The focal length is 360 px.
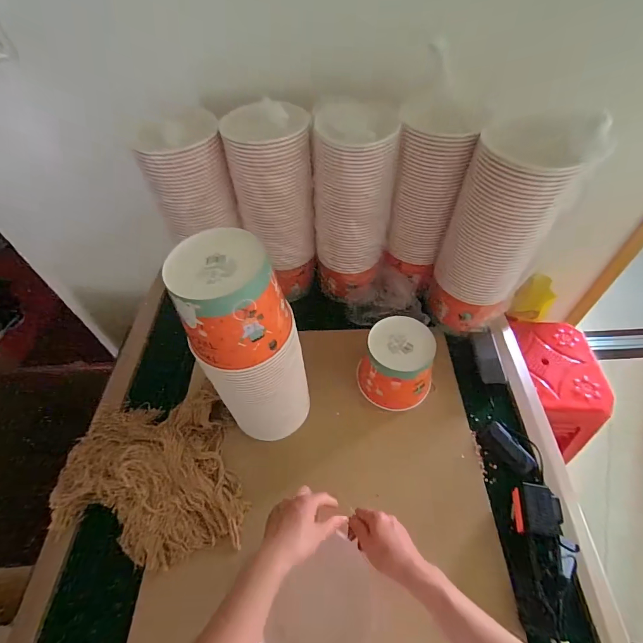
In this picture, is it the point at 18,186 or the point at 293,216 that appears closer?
the point at 293,216

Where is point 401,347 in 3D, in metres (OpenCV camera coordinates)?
(0.155, 0.051, 0.690)

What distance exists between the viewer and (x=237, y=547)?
0.605m

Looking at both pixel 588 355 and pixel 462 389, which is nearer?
pixel 462 389

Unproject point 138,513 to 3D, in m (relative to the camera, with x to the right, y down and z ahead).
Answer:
(-0.306, 0.322, 0.598)

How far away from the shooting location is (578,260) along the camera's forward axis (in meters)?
1.195

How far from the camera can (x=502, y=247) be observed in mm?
633

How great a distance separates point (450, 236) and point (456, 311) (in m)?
0.178

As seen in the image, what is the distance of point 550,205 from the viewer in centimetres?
54.8

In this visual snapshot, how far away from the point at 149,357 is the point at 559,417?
1053 mm

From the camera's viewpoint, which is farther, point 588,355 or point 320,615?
point 588,355

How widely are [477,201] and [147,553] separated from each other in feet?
2.710

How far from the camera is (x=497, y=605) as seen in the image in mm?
546

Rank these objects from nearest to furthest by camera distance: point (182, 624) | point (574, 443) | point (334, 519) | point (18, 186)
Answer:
point (334, 519)
point (182, 624)
point (18, 186)
point (574, 443)

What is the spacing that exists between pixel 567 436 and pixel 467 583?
584 mm

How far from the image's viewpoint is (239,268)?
0.441 m

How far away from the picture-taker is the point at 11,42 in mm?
699

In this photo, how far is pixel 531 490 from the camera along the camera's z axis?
1.891 feet

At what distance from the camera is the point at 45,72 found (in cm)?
77.5

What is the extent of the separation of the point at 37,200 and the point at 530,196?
1.117m

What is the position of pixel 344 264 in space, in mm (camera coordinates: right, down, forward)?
(51, -128, 793)

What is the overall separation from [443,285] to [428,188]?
8.16 inches

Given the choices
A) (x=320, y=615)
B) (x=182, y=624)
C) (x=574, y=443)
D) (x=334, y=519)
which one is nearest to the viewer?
(x=334, y=519)
